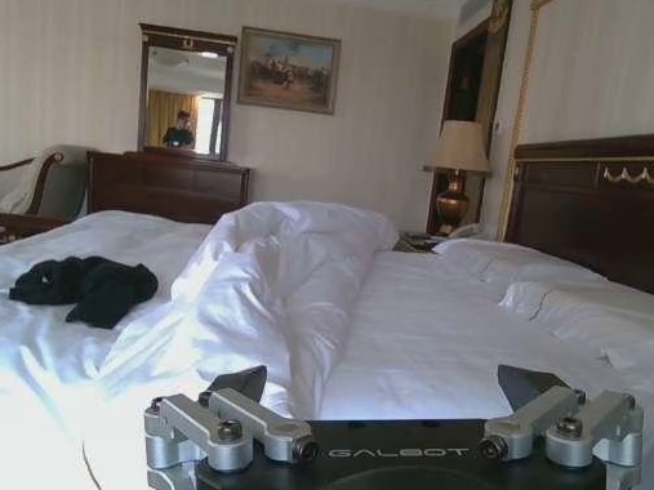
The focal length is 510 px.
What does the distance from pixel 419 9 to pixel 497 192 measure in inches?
79.71

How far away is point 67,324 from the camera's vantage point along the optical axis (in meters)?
0.96

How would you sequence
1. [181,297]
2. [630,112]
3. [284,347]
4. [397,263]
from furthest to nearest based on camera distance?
[397,263] → [630,112] → [181,297] → [284,347]

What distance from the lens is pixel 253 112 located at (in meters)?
4.25

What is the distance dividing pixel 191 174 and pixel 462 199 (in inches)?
78.17

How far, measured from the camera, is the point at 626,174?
1.80m

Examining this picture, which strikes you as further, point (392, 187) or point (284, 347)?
point (392, 187)

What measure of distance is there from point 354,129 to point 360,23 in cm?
85.1

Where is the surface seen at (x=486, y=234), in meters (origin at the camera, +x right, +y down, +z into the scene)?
(0.939, -0.063, 2.935)

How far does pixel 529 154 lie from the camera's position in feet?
8.35

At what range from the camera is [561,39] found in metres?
2.45

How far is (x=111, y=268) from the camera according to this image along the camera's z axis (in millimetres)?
1140

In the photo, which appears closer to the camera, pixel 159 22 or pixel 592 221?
pixel 592 221

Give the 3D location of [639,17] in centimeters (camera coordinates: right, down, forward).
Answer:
(119.7, -87.5, 189.4)

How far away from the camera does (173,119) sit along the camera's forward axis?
418.0cm

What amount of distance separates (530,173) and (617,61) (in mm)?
674

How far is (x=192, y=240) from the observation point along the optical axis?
1.91 meters

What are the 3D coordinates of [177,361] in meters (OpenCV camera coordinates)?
(-0.171, 0.134, 0.587)

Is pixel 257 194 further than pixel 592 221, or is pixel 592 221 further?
pixel 257 194

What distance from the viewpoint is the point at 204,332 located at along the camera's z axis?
0.61 m

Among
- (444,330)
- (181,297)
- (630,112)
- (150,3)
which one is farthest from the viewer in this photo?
(150,3)

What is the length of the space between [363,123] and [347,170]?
0.42 metres

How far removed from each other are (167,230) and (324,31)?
108.39 inches
